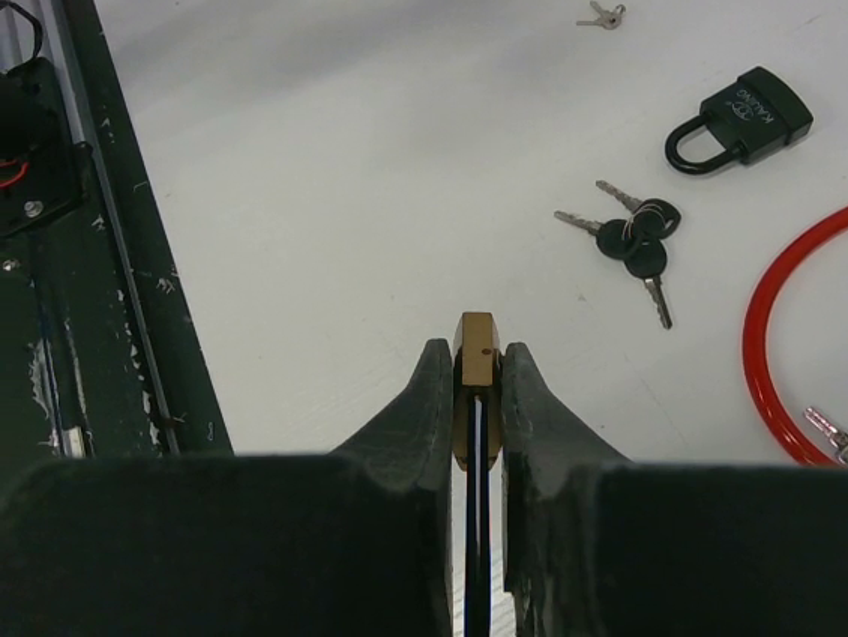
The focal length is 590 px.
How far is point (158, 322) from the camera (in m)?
0.422
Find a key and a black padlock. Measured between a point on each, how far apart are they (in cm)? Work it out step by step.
Key: pixel (646, 265), depth ≈ 36.7 cm
Black padlock: pixel (755, 117), depth ≈ 37.8 cm
Difference in the image plane ≈ 12.1 cm
Depth difference = 37.8 - 36.7 = 1.1 cm
Total distance = √(difference in the image plane² + depth difference²) = √(12.1² + 1.1²) = 12.1 cm
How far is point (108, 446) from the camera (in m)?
0.378
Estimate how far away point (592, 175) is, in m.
0.409
